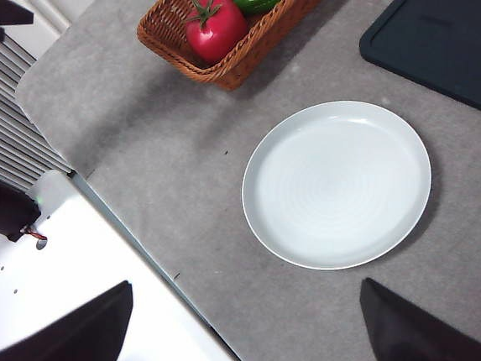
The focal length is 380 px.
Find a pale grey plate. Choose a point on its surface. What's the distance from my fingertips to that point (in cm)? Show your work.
Where the fingertips would meet: pixel (249, 291), depth ≈ 12.3 cm
Pale grey plate: pixel (338, 184), depth ≈ 38.8 cm
Forward = object depth - fingertip depth = 38.8 - 12.3 = 26.5 cm
Right of the fingertips ≈ 9.3 cm
Down from the fingertips ≈ -4.6 cm
Total distance = sqrt(forward^2 + right^2 + down^2) = sqrt(26.5^2 + 9.3^2 + (-4.6)^2) = 28.5 cm
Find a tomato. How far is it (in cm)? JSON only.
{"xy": [216, 30], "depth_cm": 45.2}
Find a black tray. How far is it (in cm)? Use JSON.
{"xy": [441, 42], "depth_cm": 40.6}
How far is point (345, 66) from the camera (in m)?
0.447
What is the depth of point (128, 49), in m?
0.625
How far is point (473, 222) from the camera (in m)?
0.330
